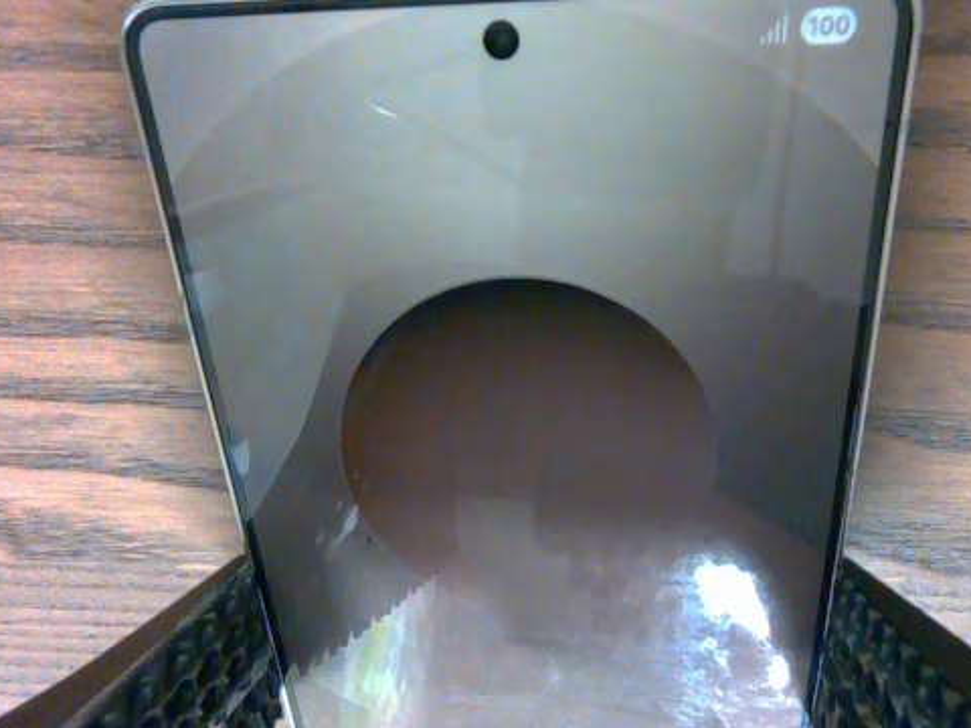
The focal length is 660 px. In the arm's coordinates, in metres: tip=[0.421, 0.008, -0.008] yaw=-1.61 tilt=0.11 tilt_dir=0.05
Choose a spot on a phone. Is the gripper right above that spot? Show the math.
Phone: pixel (528, 209)
Going straight down, the gripper lands at: (556, 597)
Error right in the picture ~ -0.003 m
Error up in the picture ~ 0.055 m
Picture right, in the arm's axes = (cos(yaw), sin(yaw)) = (cos(-1.61), sin(-1.61)) = (-0.039, -0.999)
Picture up, in the arm's axes = (-sin(yaw), cos(yaw)) = (0.999, -0.039)
Move = error right * picture right + error up * picture up = -0.003 * (-0.039, -0.999) + 0.055 * (0.999, -0.039) = (0.055, 0.001) m
New position = tip + move = (0.421, 0.008) + (0.055, 0.001) = (0.476, 0.009) m
Distance to move = sqrt(0.055**2 + 0.001**2) = 0.055 m
Lined up (within 0.02 m)? 0.055 >= 0.02, so no
